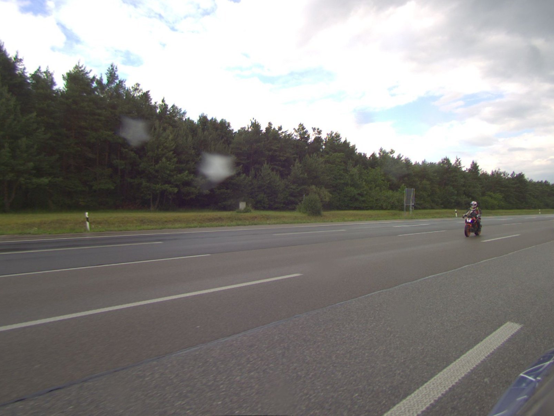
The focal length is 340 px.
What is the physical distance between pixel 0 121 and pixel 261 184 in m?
28.3

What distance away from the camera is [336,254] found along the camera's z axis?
10.3m

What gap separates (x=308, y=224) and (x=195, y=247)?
49.2ft

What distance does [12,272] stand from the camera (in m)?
6.94

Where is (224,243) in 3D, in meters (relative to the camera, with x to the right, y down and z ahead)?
(-1.95, 1.26, 12.54)

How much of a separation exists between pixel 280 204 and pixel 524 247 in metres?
32.6

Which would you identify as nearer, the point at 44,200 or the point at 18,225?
the point at 18,225

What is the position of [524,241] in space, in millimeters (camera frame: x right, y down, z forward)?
(10145, 1332, 14860)

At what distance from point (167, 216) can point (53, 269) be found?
19679mm

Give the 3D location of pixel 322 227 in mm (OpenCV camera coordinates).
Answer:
(2943, 1187, 22441)

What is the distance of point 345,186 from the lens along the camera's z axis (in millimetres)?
56316

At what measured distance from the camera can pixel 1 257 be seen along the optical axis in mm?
8746

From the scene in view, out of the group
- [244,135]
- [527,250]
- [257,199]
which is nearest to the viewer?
[527,250]

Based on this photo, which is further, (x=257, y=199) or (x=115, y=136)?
(x=257, y=199)

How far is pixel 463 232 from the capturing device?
19678 mm

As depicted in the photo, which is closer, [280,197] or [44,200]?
[44,200]

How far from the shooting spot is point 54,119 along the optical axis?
93.0 feet

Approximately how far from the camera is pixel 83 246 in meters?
11.3

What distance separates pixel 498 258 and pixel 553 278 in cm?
265

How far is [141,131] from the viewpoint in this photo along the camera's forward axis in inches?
1320

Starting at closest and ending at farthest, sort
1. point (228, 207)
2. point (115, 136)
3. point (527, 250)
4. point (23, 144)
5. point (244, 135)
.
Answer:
1. point (527, 250)
2. point (23, 144)
3. point (115, 136)
4. point (228, 207)
5. point (244, 135)

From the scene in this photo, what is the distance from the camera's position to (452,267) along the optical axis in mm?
8517

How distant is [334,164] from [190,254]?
49.0 metres
